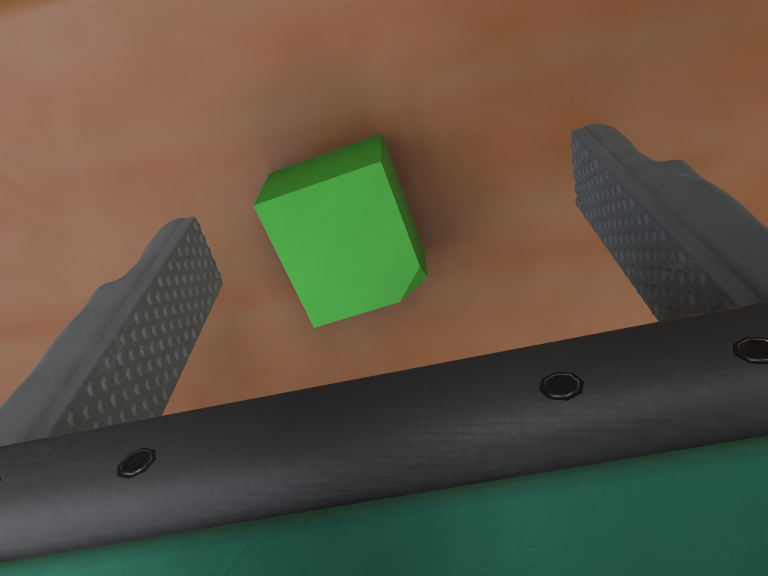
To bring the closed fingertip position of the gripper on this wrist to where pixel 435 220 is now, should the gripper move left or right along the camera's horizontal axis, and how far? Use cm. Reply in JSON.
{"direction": "right", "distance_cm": 2.1}

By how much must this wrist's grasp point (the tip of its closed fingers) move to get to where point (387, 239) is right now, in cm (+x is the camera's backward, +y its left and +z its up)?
(-4.2, -0.1, -0.5)

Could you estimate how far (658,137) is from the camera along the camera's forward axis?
0.792ft

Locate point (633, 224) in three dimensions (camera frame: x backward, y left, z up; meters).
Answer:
(-0.132, -0.053, 0.014)

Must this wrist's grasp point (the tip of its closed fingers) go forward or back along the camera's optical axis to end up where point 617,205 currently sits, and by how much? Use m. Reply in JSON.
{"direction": "back", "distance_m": 0.045}

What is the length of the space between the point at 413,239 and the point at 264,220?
57 mm

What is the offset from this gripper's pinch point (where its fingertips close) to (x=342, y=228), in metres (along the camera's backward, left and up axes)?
(-0.040, 0.016, -0.001)

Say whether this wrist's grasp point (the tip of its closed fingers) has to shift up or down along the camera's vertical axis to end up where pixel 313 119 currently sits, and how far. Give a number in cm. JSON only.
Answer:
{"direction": "up", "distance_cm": 4.2}

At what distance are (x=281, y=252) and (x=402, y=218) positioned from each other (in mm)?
46

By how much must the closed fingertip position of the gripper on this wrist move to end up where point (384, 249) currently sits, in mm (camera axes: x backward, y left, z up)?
(-44, 0, -9)

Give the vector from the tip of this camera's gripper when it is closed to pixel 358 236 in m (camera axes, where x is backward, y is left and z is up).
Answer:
(-0.041, 0.010, -0.004)

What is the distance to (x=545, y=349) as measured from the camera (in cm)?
7.4

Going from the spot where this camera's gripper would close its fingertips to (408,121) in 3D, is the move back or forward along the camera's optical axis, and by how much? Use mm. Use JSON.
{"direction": "forward", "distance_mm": 54}

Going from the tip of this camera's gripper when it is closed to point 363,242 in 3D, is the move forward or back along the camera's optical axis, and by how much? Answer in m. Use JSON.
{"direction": "forward", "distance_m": 0.043}

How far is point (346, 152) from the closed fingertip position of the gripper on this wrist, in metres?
0.061

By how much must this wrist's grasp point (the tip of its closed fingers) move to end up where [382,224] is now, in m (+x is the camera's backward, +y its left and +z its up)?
(-0.039, 0.001, 0.000)

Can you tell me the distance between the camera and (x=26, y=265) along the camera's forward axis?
0.271 m

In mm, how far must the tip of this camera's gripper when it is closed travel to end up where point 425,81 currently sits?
73

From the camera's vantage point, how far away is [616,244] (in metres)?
0.148

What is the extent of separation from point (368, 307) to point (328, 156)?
60mm
